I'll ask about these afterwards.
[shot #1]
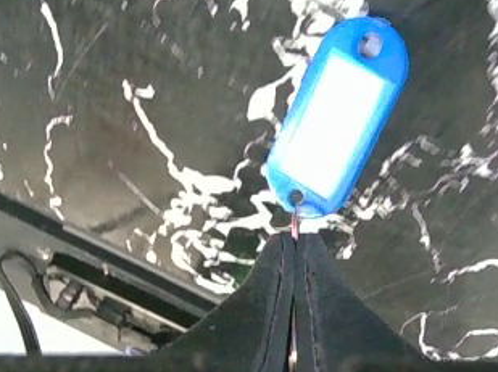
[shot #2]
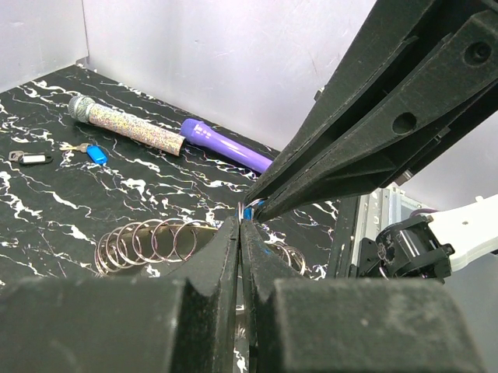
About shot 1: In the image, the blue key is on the right.
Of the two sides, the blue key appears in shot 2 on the left.
